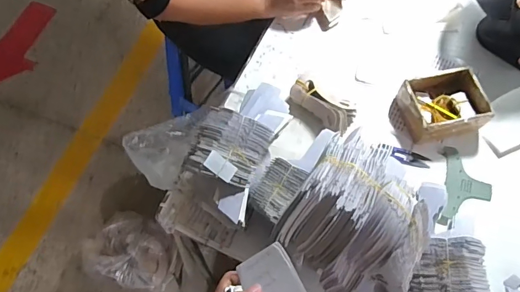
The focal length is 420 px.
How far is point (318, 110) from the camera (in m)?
0.708
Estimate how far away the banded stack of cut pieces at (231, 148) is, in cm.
55.6
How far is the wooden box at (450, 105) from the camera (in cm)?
72.9
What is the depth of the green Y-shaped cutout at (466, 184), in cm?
69.7
